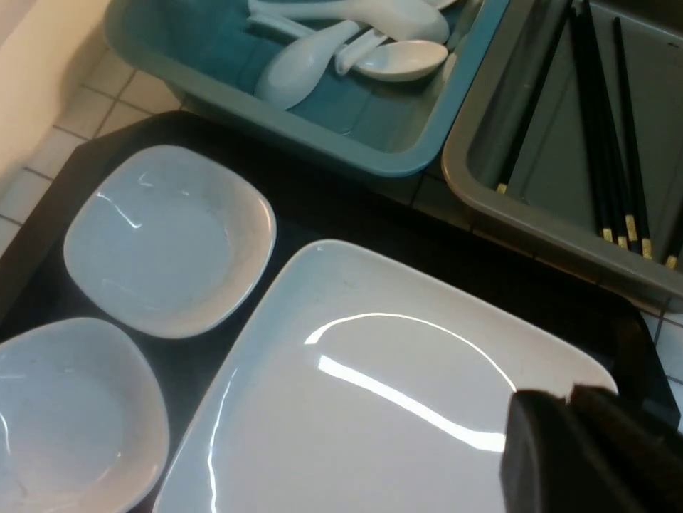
The plate at column 356, row 412 is how far from the camera? -> The camera is separated from the plate at column 356, row 412 by 41.2 cm.
Can you tell if the surface at column 240, row 369 is more than 20 cm away from the camera? Reply YES or NO. -> YES
Camera distance of the surface at column 615, row 485? -> The camera sees the surface at column 615, row 485 at a depth of 8.2 cm.
The surface at column 667, row 63 is how far from the camera? -> The camera's distance to the surface at column 667, row 63 comes out to 52.9 cm.
Let me know the depth of the surface at column 197, row 405. -> The surface at column 197, row 405 appears at a camera distance of 41.1 cm.
